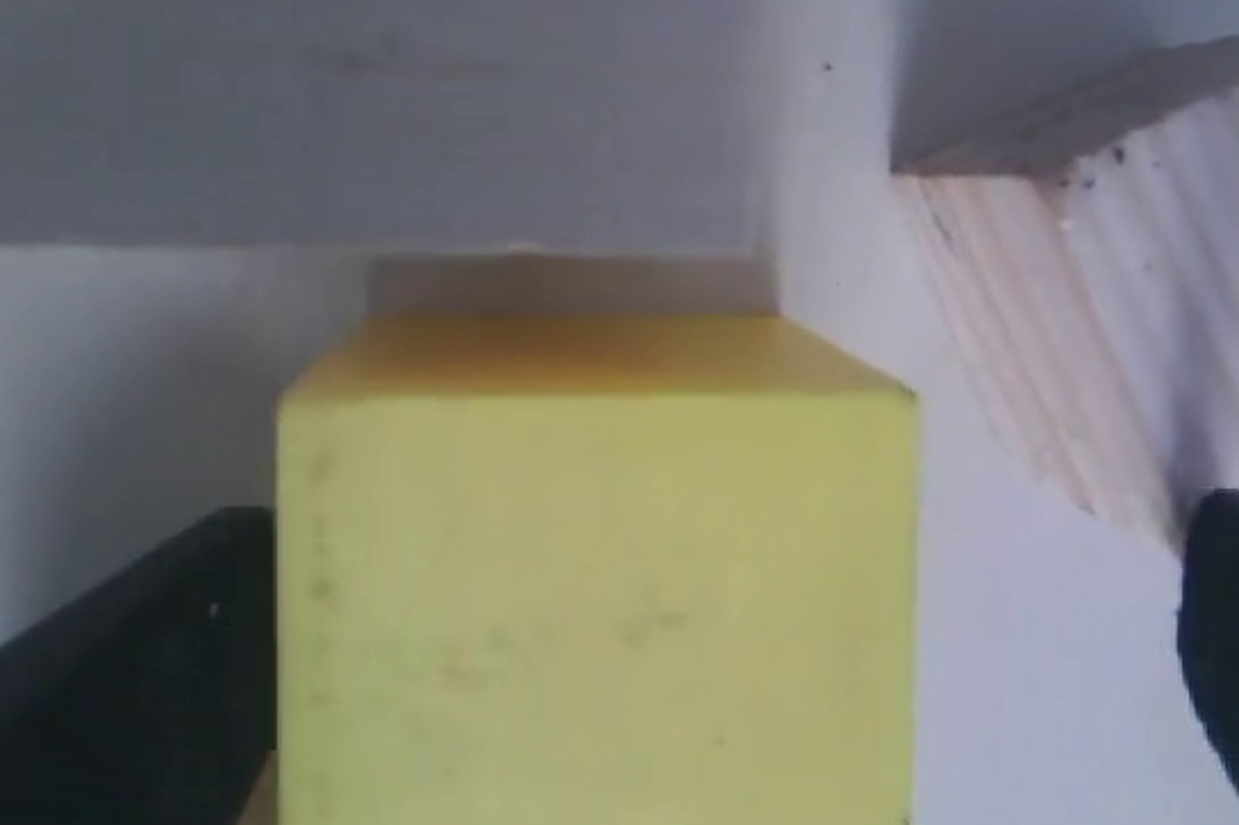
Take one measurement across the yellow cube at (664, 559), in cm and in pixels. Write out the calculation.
Actual size ≈ 6.0 cm
Edge pixels: (278, 559), (917, 559)
Size in pixels = 917 - 278 = 639 px
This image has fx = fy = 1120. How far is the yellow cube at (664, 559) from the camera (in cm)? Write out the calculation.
Depth = focal length * actual size / size in pixels = 1120 * 6.0 / 639 = 10.5 cm
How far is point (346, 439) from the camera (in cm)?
10.0
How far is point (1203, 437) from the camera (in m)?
0.130
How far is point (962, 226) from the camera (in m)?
0.150
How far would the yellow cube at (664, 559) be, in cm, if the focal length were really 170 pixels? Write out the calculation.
Depth = focal length * actual size / size in pixels = 170 * 6.0 / 639 = 1.6 cm
